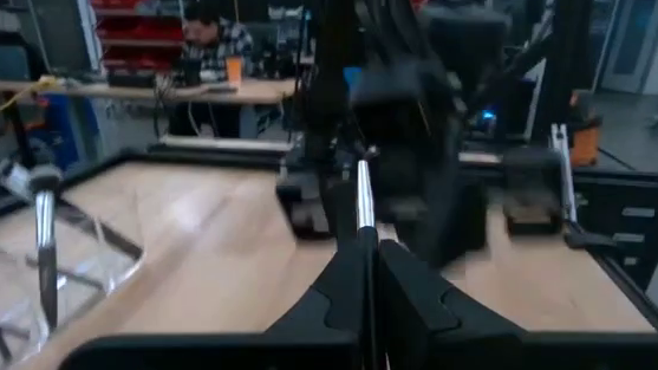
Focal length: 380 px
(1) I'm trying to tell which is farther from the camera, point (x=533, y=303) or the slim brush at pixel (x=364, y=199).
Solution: Of point (x=533, y=303) and the slim brush at pixel (x=364, y=199), the one farther from the camera is point (x=533, y=303).
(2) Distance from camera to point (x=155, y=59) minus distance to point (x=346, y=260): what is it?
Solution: The difference in camera distance, point (x=155, y=59) minus point (x=346, y=260), is 414.0cm.
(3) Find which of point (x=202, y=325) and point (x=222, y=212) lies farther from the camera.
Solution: Of point (x=202, y=325) and point (x=222, y=212), the camera is farther from point (x=222, y=212).
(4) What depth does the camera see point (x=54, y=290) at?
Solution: The distance between the lens and point (x=54, y=290) is 30.9cm.
